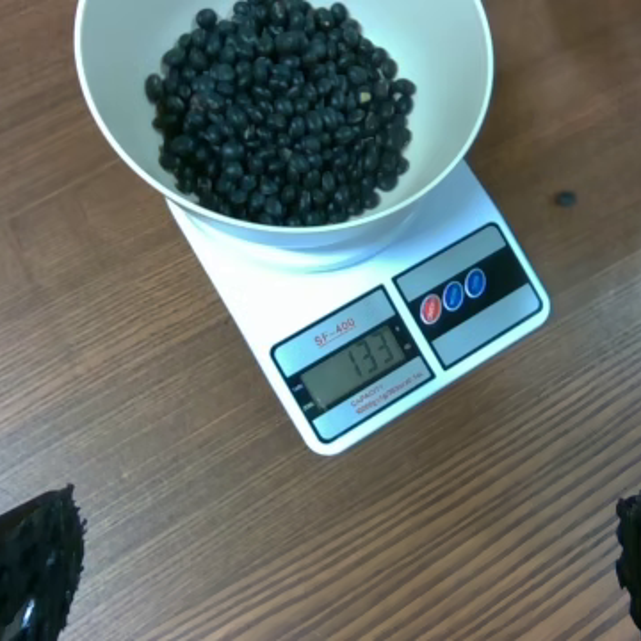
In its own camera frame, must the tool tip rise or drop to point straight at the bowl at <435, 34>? Up.
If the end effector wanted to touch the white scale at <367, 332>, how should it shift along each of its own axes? 0.3 cm right, 6.2 cm down and 19.2 cm forward.
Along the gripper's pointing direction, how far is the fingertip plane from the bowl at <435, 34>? Roughly 23.5 cm.
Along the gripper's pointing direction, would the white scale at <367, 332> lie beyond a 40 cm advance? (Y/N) N.
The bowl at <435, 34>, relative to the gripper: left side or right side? Right.
